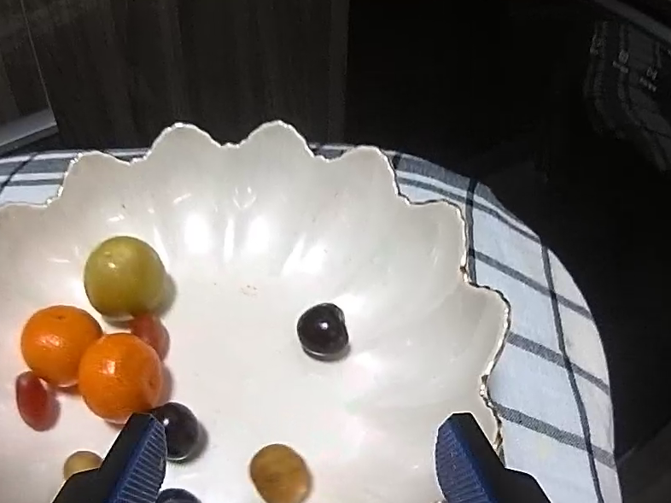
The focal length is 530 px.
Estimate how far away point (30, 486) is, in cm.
21.7
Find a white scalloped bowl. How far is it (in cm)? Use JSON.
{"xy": [378, 280], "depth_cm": 28.6}
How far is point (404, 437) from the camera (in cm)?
23.2
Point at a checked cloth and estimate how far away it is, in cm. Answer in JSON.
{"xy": [539, 340], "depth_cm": 28.4}
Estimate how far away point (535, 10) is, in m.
0.384
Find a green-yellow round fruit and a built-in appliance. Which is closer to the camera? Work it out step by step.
Green-yellow round fruit: at (124, 275), depth ~ 27.1 cm
Built-in appliance: at (591, 51), depth ~ 35.3 cm
Comparison: 27.1 < 35.3
Closer to the camera: green-yellow round fruit
